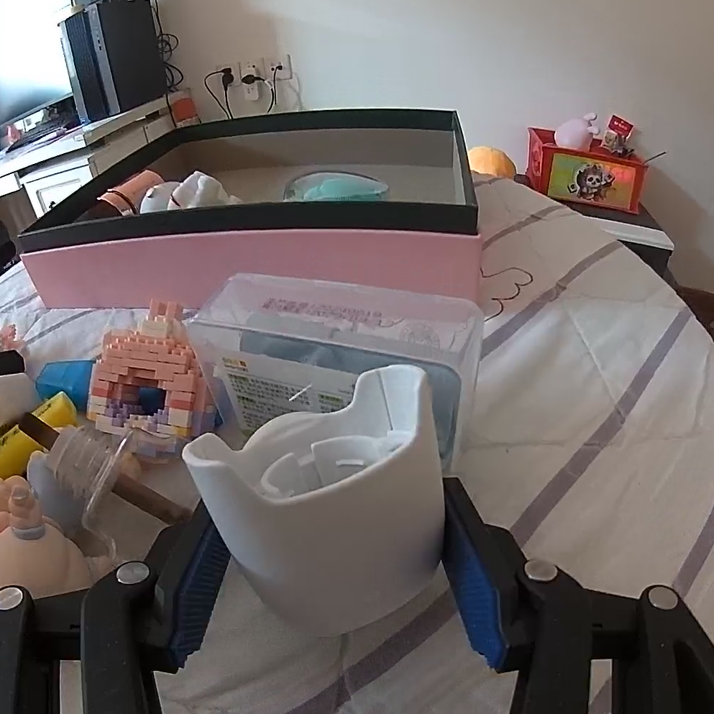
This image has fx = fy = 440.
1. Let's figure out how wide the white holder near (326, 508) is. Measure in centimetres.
4.7 centimeters.
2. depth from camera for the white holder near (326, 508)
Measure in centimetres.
8.0 centimeters.
